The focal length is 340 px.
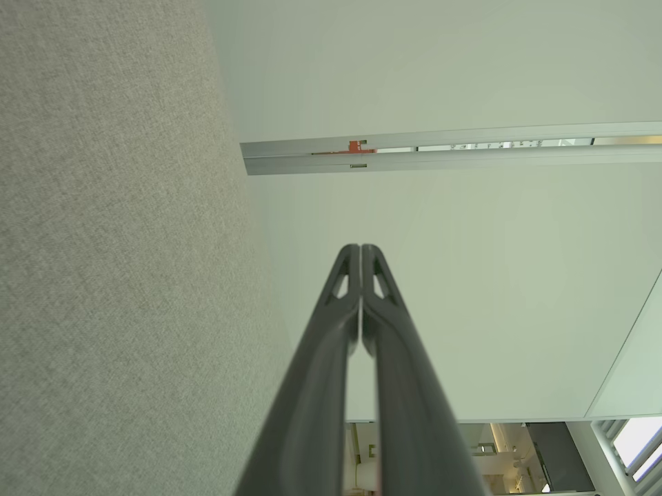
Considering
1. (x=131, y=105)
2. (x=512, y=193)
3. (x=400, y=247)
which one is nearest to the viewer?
(x=131, y=105)

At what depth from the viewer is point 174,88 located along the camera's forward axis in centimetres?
25.6

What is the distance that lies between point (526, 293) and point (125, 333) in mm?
915

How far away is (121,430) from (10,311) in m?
0.097

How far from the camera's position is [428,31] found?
0.549m

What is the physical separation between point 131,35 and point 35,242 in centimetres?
14.6

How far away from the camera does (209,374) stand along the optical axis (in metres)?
0.292

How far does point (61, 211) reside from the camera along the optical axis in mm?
162

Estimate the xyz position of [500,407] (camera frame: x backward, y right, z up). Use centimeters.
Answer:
(-111.5, 58.0, -54.4)

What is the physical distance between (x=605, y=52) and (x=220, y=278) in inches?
28.50

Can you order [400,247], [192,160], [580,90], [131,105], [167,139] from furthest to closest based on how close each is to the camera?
1. [400,247]
2. [580,90]
3. [192,160]
4. [167,139]
5. [131,105]

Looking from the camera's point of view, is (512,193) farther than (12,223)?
Yes

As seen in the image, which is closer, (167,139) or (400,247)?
(167,139)

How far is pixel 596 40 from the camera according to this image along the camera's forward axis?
1.717ft

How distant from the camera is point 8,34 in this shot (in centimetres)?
13.7

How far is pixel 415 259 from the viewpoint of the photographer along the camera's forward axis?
0.822 metres

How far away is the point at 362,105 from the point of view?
0.633 meters

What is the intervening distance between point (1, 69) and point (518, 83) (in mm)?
689

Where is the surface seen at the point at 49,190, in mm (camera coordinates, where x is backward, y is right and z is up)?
(-157, -130, 27)

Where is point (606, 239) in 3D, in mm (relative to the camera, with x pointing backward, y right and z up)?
(-748, 658, 20)

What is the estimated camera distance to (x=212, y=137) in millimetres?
314

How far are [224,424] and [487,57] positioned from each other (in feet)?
2.200

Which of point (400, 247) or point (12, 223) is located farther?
point (400, 247)
